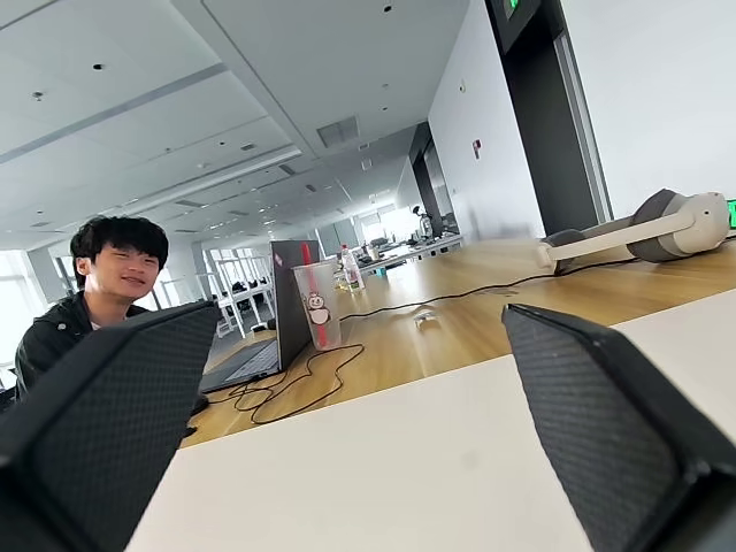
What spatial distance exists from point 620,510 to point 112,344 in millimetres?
88

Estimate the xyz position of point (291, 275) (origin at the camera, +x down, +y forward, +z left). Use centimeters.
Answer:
(-3.7, 66.7, 15.0)

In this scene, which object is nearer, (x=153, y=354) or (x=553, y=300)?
(x=153, y=354)

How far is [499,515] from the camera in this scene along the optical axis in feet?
0.680

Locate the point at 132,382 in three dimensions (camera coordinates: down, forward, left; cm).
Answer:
(1.6, 6.2, 4.2)

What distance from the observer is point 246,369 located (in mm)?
719

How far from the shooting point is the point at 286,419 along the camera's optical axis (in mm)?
438

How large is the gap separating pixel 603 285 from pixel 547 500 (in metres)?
0.454

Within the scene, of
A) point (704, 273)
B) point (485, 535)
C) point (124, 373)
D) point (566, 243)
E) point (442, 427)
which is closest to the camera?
point (124, 373)

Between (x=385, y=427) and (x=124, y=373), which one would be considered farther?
(x=385, y=427)

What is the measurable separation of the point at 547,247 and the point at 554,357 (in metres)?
0.672

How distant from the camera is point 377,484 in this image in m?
0.270

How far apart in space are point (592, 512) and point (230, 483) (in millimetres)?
359

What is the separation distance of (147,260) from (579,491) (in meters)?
1.012

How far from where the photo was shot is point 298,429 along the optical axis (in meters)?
0.403

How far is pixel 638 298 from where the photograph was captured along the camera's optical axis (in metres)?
0.460

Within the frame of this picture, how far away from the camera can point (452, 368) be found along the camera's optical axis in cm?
43.5

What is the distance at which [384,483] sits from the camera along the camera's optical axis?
0.881ft

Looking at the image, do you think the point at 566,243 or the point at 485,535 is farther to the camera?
the point at 566,243

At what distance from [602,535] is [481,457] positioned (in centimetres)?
21.9

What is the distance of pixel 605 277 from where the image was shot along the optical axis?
584 millimetres

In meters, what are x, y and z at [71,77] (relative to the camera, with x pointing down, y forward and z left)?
(-1.320, 2.082, 1.809)

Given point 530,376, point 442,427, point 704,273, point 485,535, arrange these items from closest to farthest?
1. point 530,376
2. point 485,535
3. point 442,427
4. point 704,273
